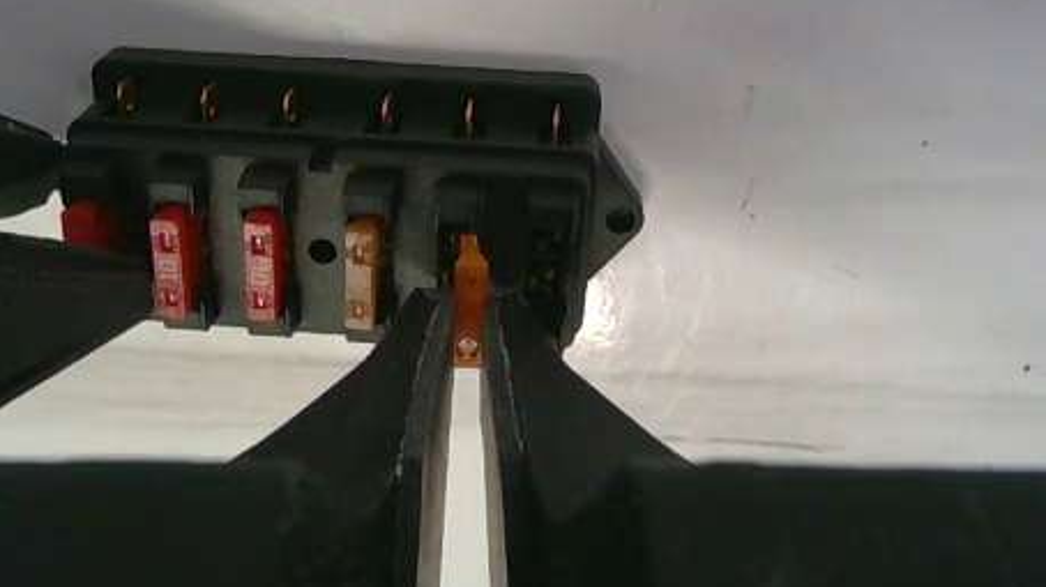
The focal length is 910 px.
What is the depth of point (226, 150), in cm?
15.1
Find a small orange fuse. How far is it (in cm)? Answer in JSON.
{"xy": [468, 277], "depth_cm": 14.3}
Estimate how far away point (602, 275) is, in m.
0.19
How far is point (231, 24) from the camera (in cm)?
17.0
